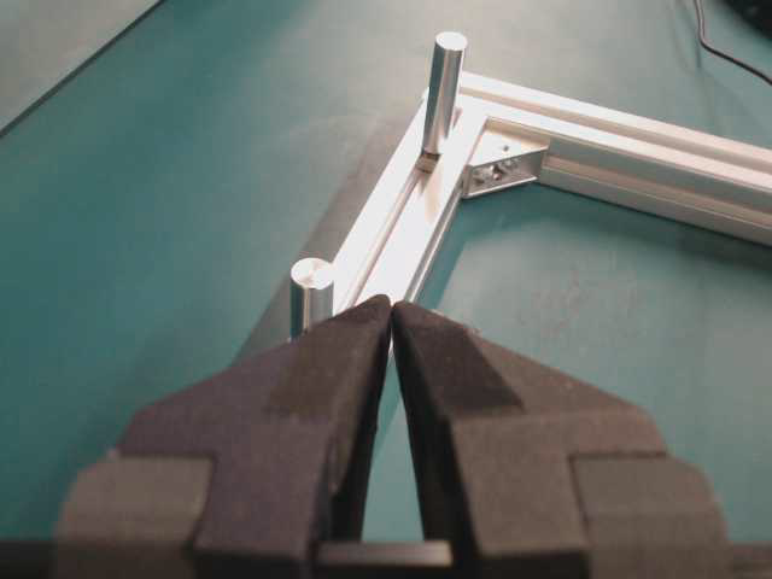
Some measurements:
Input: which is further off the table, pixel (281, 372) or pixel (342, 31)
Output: It's pixel (281, 372).
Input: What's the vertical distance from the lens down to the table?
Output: The camera is at 231 millimeters.
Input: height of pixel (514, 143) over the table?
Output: It's 25 millimeters up.
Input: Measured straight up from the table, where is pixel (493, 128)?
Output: Its height is 27 millimeters.
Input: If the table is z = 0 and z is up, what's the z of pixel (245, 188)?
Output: Its height is 0 millimeters.
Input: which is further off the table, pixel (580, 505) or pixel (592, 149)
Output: It's pixel (580, 505).
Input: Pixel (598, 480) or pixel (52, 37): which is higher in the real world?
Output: Pixel (598, 480) is higher.
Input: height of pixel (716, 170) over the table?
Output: It's 34 millimeters up.
